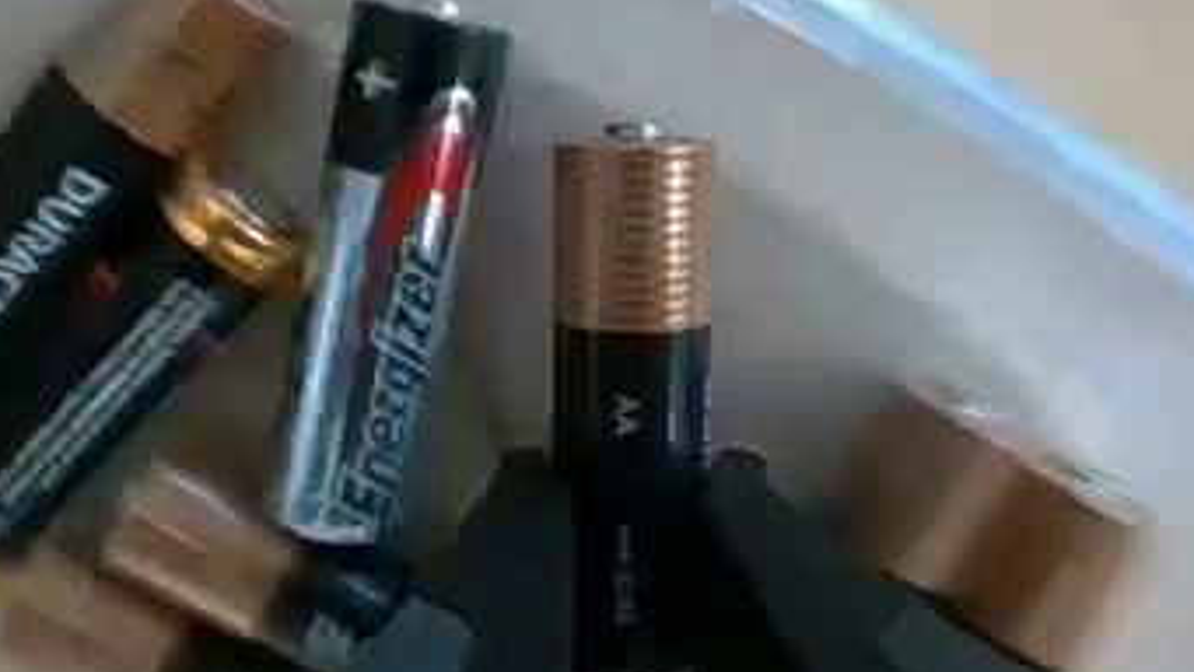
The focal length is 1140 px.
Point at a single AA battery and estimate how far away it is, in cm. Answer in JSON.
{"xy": [632, 404], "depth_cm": 9.3}
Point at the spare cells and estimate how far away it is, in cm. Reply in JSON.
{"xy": [176, 348], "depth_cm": 10.5}
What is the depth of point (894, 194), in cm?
11.0
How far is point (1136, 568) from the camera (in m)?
0.118
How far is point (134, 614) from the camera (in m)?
0.110
